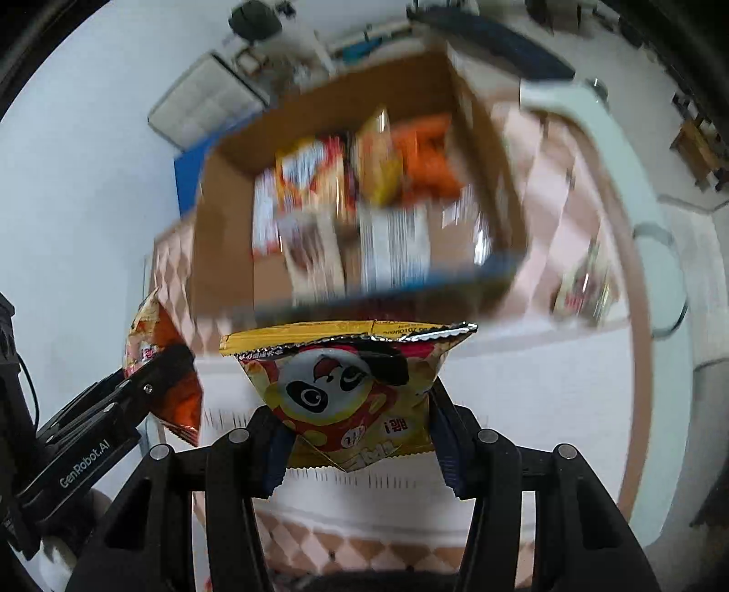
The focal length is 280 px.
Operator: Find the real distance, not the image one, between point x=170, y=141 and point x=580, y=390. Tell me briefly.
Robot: Somewhere around 52.9 in.
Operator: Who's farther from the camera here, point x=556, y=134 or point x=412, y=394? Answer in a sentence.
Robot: The farther one is point x=556, y=134.
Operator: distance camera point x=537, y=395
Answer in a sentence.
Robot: It's about 9.1 in away.
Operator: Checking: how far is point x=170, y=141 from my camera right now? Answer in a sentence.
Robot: Point x=170, y=141 sits about 30.1 in away.
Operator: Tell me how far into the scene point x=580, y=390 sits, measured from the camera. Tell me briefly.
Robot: Close to 8.3 in.
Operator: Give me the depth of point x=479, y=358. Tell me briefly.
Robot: Somewhere near 10.2 in.
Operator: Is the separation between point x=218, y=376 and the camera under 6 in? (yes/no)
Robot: no
